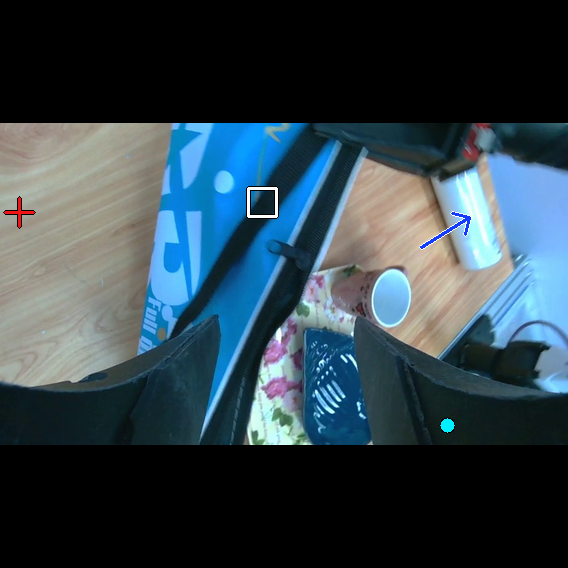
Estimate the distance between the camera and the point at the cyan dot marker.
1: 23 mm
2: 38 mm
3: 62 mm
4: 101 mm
3

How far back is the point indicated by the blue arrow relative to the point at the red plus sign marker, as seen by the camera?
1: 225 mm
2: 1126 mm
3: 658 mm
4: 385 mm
1

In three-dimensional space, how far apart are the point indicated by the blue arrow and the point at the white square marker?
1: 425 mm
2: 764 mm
1

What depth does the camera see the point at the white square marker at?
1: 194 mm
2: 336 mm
1

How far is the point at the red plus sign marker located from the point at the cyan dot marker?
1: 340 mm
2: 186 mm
1

